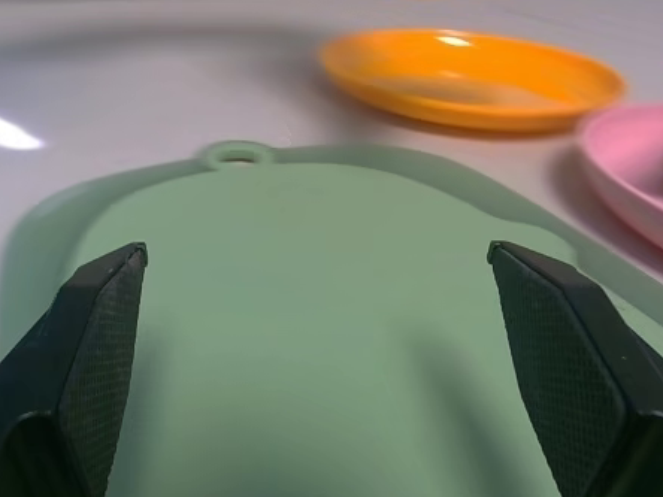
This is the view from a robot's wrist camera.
Depth reading at the surface at (x=70, y=433) (metres)?
Answer: The surface at (x=70, y=433) sits about 0.079 m away.
Am I right that the surface at (x=138, y=181) is closer to the camera than the surface at (x=492, y=139), or not? True or false?
Answer: True.
Let me know the depth of the surface at (x=609, y=257). I need it in metres.
Answer: It's 0.237 m away.
Between the surface at (x=399, y=51) and the surface at (x=441, y=447), which is at greater depth?
Answer: The surface at (x=399, y=51).
Please determine how far apart the surface at (x=441, y=447) and the surface at (x=403, y=406) are. I need it in metres.
Answer: Close to 0.014 m.
Find the distance between the surface at (x=403, y=406) and the camera. I need it in metres.
Answer: Maybe 0.162 m.
